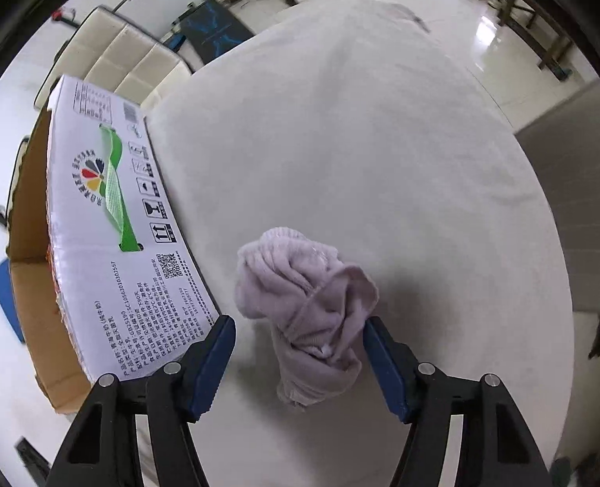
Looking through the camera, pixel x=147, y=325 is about 10.4 centimeters away.
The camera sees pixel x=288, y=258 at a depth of 10.5 centimeters.
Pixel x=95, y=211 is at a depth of 10.2 centimeters.
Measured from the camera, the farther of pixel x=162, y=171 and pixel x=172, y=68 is pixel x=172, y=68.
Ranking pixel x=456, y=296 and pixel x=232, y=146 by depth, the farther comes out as pixel x=232, y=146.
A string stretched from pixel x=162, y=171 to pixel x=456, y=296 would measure 23.3 centimeters.
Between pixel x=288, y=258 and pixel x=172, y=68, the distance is 87.0 centimeters.
